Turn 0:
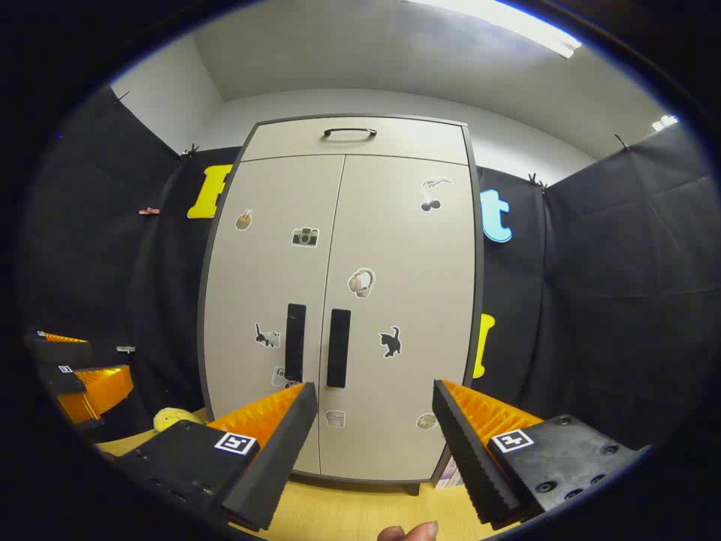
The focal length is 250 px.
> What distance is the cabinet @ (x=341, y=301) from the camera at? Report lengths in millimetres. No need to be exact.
388
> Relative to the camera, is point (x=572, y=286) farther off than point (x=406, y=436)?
yes
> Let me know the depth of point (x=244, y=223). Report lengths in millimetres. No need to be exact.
439
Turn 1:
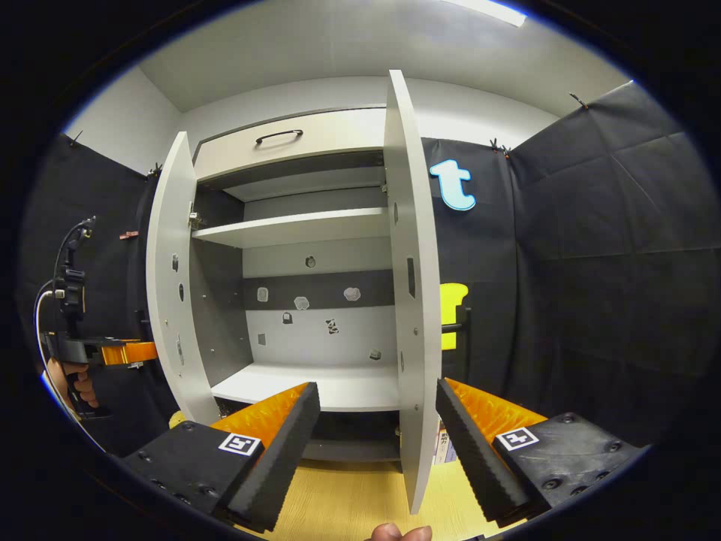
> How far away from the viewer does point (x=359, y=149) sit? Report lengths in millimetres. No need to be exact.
458
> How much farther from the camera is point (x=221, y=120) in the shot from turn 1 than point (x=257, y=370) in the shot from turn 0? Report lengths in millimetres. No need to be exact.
652
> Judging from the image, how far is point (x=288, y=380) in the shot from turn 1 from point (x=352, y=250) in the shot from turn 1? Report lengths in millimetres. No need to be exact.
486
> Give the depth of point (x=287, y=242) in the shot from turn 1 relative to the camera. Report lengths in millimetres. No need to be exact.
733
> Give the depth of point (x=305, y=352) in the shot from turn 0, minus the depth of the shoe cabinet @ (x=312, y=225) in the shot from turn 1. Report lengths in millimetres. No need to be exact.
-160
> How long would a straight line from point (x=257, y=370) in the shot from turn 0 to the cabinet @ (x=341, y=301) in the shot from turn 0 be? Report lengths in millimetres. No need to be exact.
228
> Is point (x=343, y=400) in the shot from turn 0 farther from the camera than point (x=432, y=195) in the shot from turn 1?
no
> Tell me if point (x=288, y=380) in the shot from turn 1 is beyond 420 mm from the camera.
yes
